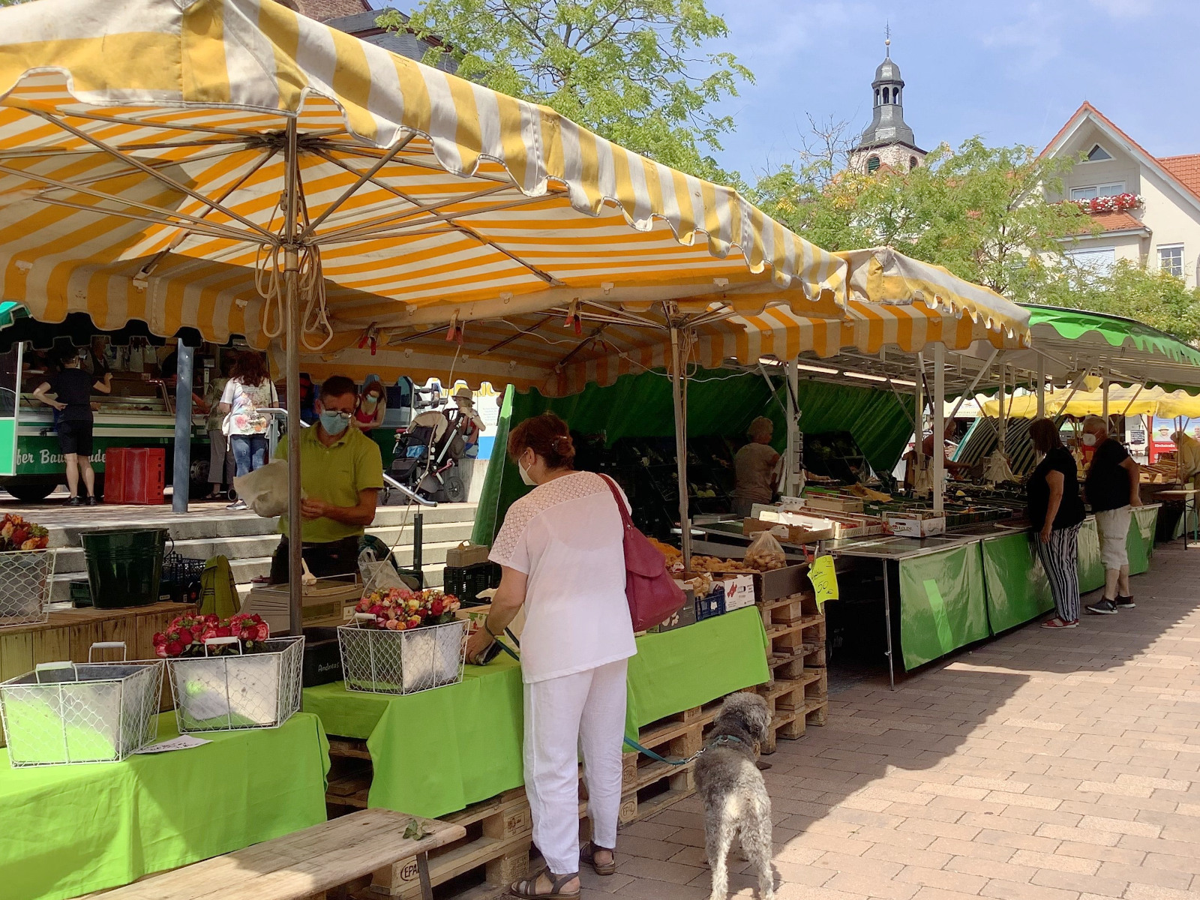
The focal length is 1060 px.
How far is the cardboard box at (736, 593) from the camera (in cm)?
585.5
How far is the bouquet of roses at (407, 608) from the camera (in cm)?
371.7
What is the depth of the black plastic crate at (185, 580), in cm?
463.7
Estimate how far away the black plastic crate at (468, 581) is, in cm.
607.4
